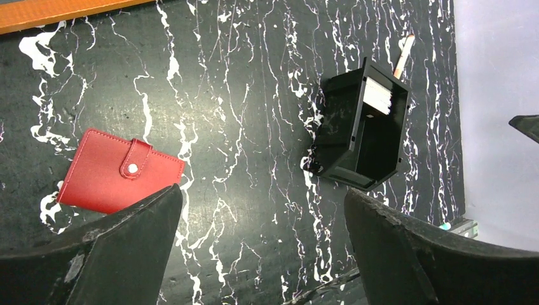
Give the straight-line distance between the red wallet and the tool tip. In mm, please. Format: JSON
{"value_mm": 194}
